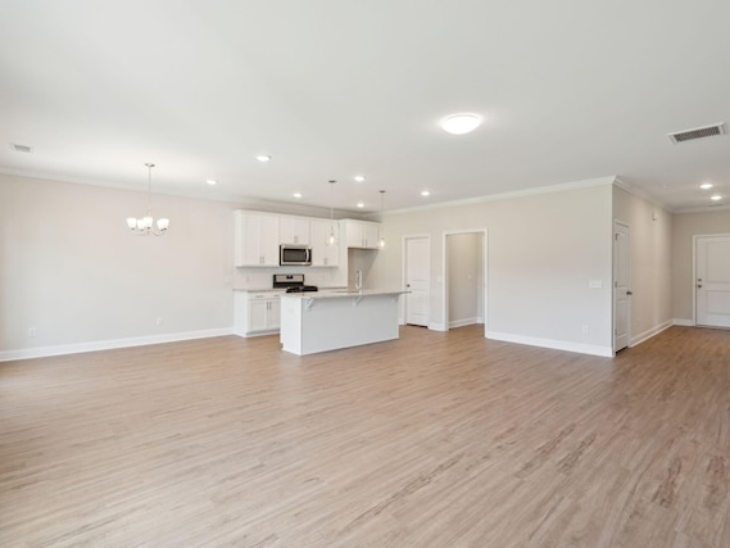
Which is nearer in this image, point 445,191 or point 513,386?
point 513,386

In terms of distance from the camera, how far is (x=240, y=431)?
3180 mm

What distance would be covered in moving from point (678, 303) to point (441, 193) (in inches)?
254

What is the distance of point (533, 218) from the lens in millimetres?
6647

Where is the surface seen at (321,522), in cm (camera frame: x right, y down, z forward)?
(-23, 131, 205)

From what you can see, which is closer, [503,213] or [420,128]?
[420,128]

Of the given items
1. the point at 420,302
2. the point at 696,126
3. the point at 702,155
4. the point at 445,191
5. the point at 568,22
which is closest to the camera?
the point at 568,22

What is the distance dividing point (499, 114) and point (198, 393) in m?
4.02

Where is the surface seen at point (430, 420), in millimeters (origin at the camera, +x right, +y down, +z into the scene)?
(574, 1283, 3423)

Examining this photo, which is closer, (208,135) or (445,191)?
(208,135)

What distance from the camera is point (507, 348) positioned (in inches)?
251

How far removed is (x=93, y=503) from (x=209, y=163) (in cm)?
399

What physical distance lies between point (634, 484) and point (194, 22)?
3.77 metres

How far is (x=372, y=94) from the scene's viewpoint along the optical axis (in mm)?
3033

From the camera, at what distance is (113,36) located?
2307 mm

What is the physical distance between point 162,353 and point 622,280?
23.8ft

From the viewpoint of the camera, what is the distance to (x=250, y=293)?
7.23 metres

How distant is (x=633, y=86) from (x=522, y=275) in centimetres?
422

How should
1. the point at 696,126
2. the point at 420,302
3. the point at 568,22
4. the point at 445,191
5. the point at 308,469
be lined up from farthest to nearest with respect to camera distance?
the point at 420,302
the point at 445,191
the point at 696,126
the point at 308,469
the point at 568,22

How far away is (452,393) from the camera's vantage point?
4139 millimetres

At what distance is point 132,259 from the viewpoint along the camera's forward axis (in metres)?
6.41

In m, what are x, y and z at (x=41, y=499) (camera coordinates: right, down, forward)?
(-1.86, 1.30, 2.25)

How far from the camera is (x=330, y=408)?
3.69 meters
